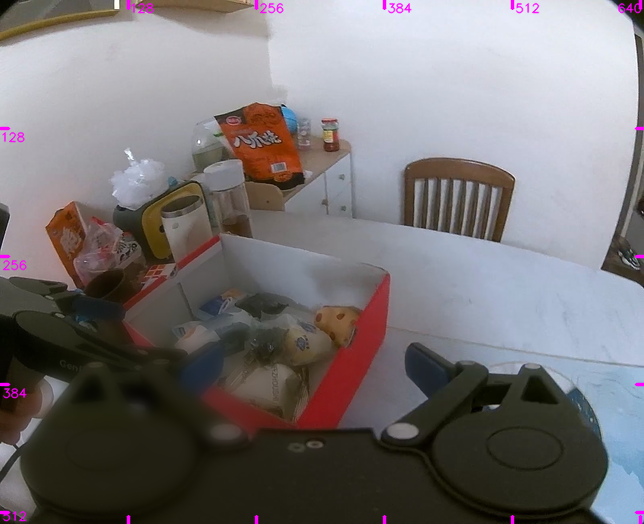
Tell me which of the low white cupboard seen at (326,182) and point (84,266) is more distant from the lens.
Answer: the low white cupboard seen at (326,182)
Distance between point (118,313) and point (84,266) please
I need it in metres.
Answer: 0.305 meters
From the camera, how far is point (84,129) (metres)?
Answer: 0.480 meters
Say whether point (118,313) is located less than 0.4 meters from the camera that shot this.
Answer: yes
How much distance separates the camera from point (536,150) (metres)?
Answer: 0.845 meters
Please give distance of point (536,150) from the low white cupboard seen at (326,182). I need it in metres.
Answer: 0.843 meters
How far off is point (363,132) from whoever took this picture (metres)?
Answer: 1.118 meters
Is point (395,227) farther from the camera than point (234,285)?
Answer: yes
